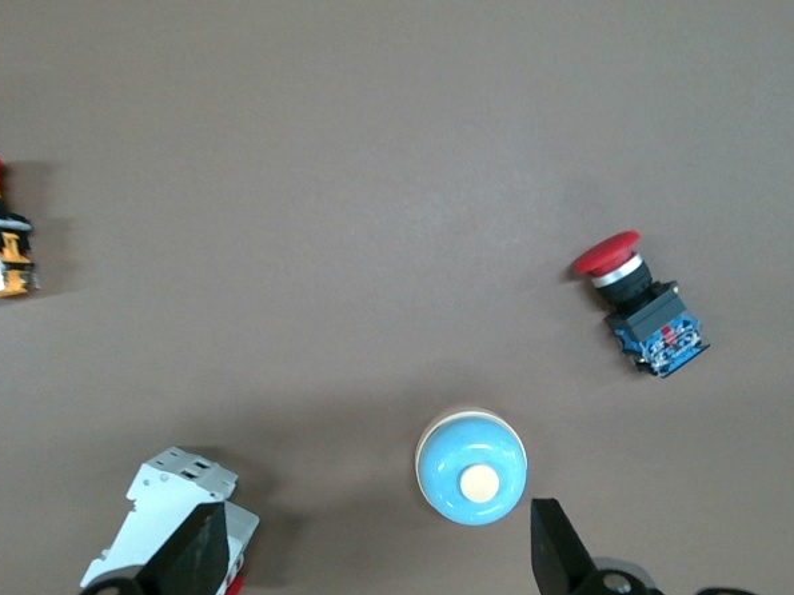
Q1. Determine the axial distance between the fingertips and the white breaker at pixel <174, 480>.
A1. 0.101m

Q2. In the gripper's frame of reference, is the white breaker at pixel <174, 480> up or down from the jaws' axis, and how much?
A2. 0.034m down

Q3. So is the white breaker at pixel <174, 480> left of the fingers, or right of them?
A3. left

